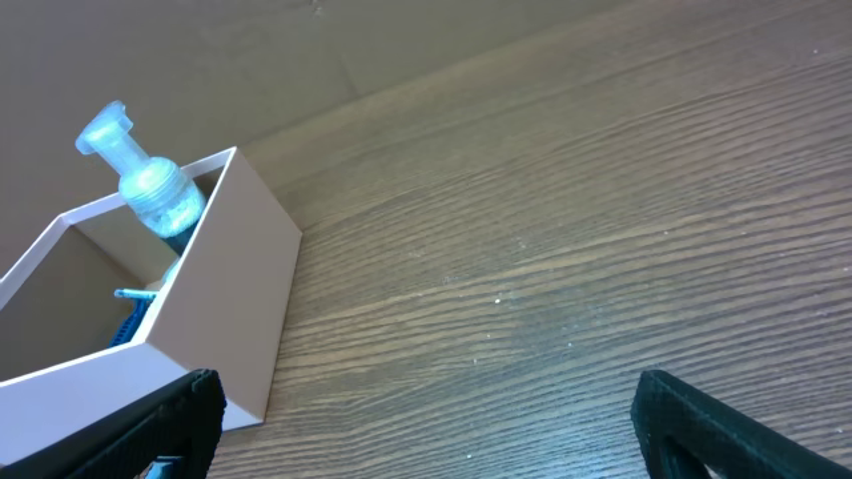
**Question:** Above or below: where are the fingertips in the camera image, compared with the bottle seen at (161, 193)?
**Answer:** below

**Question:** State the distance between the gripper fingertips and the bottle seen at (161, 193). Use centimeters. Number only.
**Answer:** 28.4

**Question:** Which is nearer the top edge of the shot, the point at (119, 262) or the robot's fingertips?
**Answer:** the point at (119, 262)

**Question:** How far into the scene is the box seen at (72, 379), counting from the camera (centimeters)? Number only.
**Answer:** 22.5

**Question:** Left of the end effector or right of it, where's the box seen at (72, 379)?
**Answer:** left

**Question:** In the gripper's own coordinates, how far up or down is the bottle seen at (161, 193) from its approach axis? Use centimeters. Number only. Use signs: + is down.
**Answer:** 2.6

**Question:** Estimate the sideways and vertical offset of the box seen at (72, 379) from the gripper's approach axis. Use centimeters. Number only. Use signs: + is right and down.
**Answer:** -18.5, 9.1

